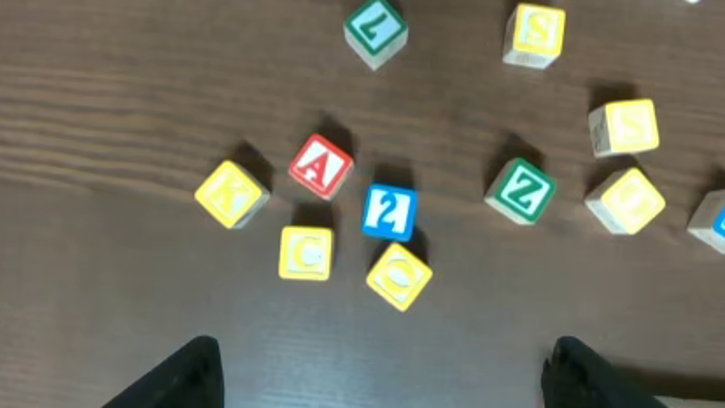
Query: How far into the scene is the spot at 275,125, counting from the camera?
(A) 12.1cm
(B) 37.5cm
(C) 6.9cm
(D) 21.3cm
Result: (B)
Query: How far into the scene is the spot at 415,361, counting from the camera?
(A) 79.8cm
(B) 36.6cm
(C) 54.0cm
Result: (B)
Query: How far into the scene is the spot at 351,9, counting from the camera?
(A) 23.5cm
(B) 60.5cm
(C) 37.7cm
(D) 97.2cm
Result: (C)
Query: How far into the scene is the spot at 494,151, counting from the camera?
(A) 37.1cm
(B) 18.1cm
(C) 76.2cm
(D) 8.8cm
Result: (A)
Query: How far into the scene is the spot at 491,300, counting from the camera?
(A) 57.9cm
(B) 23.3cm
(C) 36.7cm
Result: (C)
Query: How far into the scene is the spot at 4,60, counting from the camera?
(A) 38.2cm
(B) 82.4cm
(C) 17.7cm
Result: (A)
